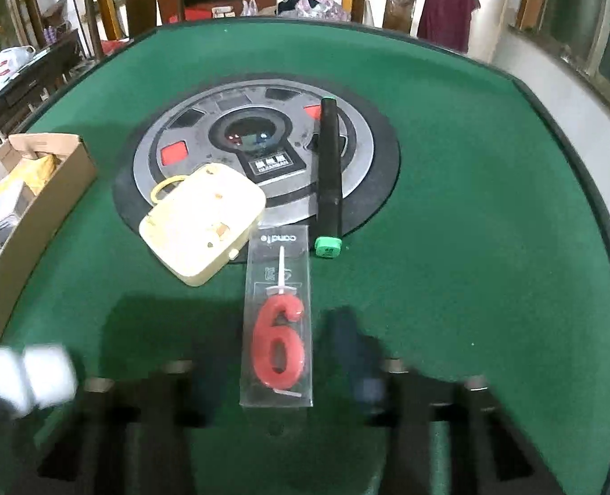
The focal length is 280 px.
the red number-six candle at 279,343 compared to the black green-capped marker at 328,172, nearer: the red number-six candle
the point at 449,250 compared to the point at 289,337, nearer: the point at 289,337
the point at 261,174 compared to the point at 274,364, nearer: the point at 274,364
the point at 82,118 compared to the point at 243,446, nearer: the point at 243,446
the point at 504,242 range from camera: 15.7 centimeters
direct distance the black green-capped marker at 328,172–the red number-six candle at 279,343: 10.2 centimeters
